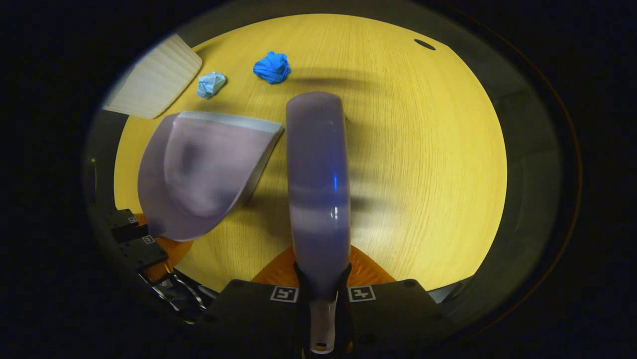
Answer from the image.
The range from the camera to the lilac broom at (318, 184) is 84 millimeters.
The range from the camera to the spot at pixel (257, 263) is 157 millimeters.
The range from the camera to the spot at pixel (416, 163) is 129 millimeters.
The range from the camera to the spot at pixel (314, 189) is 84 millimeters.
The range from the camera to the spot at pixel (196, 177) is 153 millimeters.
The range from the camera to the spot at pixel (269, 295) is 64 millimeters.
